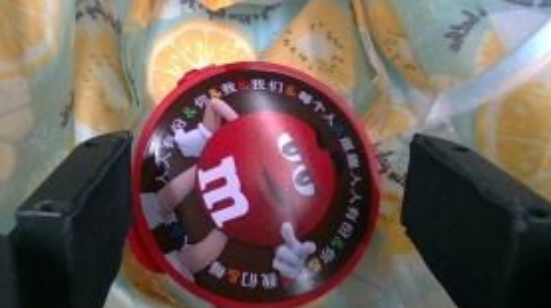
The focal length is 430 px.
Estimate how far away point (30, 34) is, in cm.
13.8
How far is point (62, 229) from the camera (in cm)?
6.3
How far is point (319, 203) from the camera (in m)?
0.108
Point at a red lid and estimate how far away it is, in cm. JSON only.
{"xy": [255, 187], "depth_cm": 10.6}
